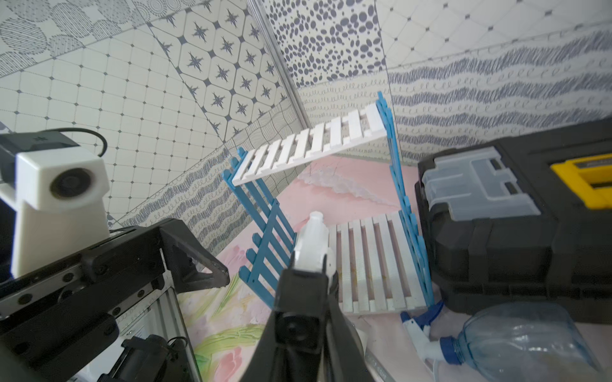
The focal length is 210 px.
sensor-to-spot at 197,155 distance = 673 millimetres
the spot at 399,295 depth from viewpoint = 383 millimetres
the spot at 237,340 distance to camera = 468 millimetres
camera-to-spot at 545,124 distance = 409 millimetres
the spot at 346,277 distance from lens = 451 millimetres
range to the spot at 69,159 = 128 millimetres
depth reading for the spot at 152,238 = 190 millimetres
